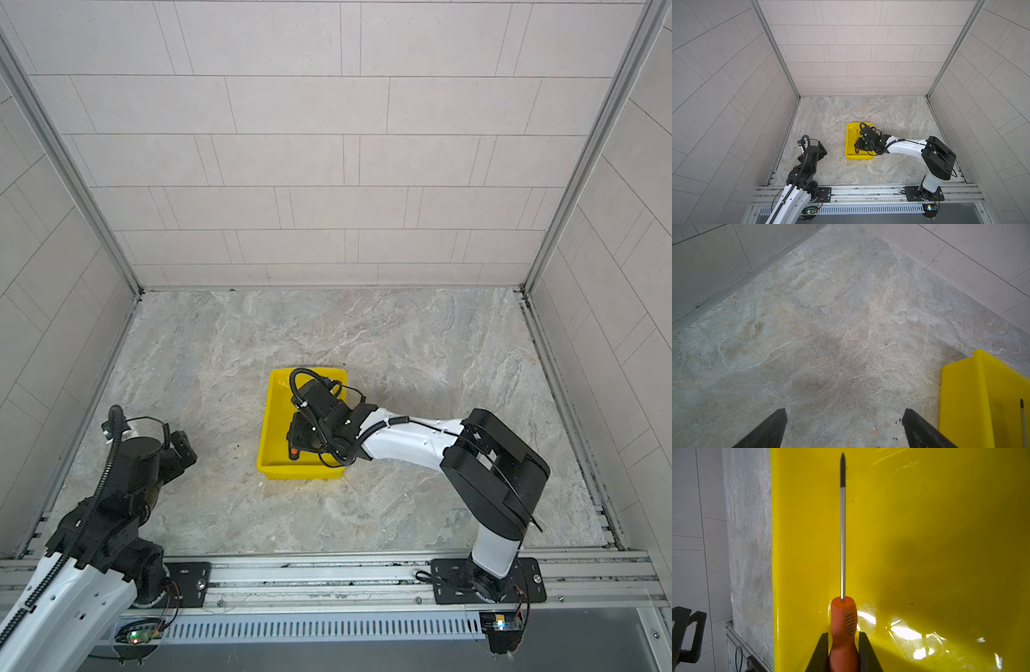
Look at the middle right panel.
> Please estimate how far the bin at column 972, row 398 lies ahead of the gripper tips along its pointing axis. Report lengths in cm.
6.6 cm
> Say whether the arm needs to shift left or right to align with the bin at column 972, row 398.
right
